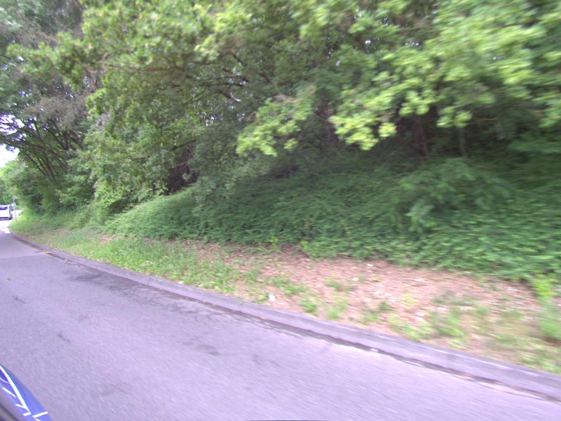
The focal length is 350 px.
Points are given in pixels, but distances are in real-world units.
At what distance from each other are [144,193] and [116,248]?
330 centimetres

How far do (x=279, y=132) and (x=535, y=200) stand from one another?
377 cm

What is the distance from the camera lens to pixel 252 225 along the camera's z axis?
8.08m

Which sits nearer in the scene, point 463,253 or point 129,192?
point 463,253

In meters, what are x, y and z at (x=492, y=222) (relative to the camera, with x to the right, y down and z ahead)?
(3.11, 0.17, 5.06)

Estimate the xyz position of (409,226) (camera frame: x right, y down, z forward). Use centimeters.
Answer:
(211, 25, 568)

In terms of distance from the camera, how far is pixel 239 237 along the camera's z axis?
8.14 m

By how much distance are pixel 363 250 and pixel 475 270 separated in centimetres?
176

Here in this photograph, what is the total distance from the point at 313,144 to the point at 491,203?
443 centimetres

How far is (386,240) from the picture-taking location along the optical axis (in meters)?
5.83

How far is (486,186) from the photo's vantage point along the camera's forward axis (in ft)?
17.9

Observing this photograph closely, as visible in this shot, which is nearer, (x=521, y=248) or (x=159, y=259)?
(x=521, y=248)

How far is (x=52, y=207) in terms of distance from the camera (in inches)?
925

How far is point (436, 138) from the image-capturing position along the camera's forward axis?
7871mm

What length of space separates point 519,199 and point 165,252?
7.52 m

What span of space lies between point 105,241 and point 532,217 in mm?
12183

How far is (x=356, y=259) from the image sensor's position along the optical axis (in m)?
5.92

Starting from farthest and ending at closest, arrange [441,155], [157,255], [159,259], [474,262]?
[157,255] > [159,259] > [441,155] > [474,262]

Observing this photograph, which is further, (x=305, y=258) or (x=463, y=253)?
(x=305, y=258)

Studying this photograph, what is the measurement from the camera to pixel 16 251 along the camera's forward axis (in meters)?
14.3

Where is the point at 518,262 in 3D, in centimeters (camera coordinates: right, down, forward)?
(295, 63, 428)

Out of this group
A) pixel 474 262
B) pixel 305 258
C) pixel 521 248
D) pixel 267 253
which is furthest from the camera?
pixel 267 253

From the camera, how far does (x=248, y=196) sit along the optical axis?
9148mm
